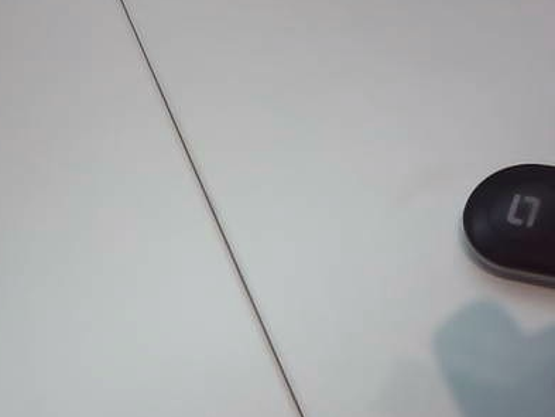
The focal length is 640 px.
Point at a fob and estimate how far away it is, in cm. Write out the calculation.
Location: (526, 235)
Endpoints: (535, 281), (546, 165)
Size in pixels = √((546 − 535)² + (281 − 165)²) = 117 px
True size ≈ 3.5 cm
Depth = focal length × true size ÷ size in pixels = 640 × 3.5 ÷ 117 = 19.1 cm
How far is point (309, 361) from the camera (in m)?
0.215
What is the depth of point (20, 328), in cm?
26.8
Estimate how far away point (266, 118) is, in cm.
25.7
